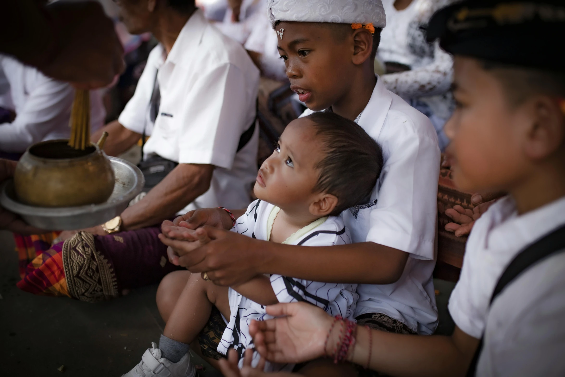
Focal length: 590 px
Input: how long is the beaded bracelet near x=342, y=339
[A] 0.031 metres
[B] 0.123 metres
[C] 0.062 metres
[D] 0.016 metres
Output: C
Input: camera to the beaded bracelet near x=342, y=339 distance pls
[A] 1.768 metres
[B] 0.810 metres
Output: B
